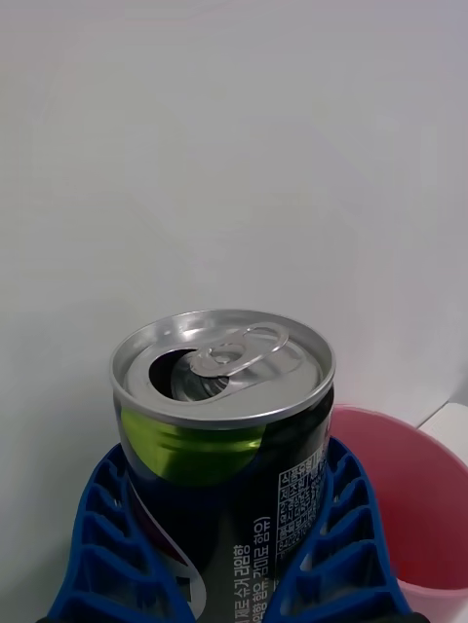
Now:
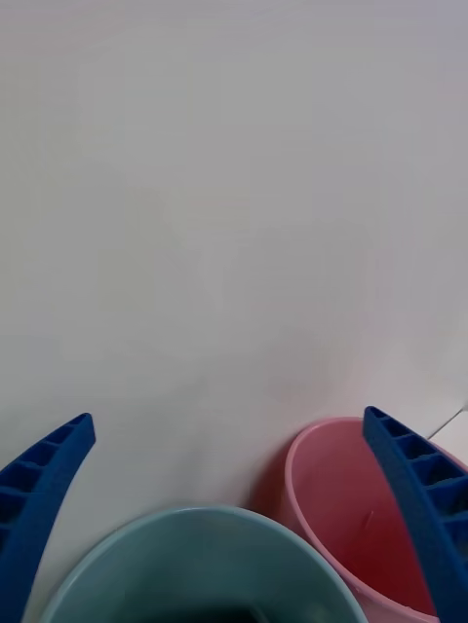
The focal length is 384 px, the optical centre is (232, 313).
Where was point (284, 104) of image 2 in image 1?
[283, 110]
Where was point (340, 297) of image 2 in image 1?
[334, 293]
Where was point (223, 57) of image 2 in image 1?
[228, 66]
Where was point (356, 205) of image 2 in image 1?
[349, 206]
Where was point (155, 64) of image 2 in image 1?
[165, 73]
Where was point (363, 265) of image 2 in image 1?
[355, 263]
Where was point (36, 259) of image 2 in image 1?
[52, 257]
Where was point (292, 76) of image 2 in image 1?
[292, 83]
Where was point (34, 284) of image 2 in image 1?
[49, 281]
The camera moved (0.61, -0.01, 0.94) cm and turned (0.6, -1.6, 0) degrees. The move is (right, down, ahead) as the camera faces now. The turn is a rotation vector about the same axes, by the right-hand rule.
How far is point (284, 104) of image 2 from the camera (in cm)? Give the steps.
Match in image 1: (283, 110)
Lens distortion: small
Corrected for the turn = (283, 110) rotated by (-0.6, 1.6, 0) degrees = (294, 114)
Shift in x = 294 - 284 = 10 px
Pixels from centre = 294 - 232 = 62 px
Depth = (focal length × move right - pixels from centre × move ahead) / shift = (384 × 0.61 - 62 × 0.94) / 10 = (234.24 - 58.28) / 10 = 175.96 / 10 = 17.6 cm
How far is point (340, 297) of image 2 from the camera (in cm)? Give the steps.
Match in image 1: (334, 293)
Lens distortion: small
Corrected for the turn = (334, 293) rotated by (-0.6, 1.6, 0) degrees = (346, 297)
Shift in x = 346 - 340 = 6 px, too small to triangulate
Depth by eye ≈ 28.1 cm
